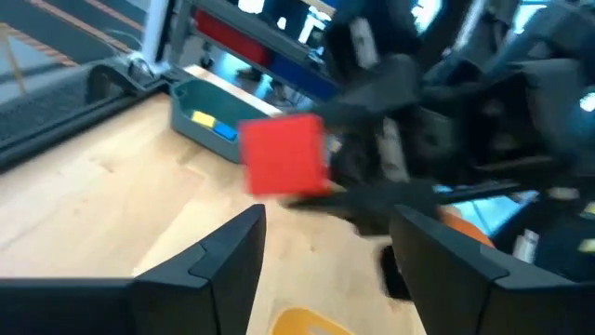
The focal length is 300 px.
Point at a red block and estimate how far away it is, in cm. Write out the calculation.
Location: (282, 140)
Edge pixels: (279, 118), (287, 193)
Size in pixels = sqrt((287 - 279)**2 + (193 - 118)**2) = 75 px
Real size ~ 2.9 cm
Distance from the camera = focal length * real size / size in pixels = 300 * 2.9 / 75 = 11.6 cm
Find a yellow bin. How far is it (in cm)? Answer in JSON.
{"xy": [298, 321], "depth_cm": 26.6}
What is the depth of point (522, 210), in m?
0.591
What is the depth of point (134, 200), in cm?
34.0
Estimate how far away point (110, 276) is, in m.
0.274
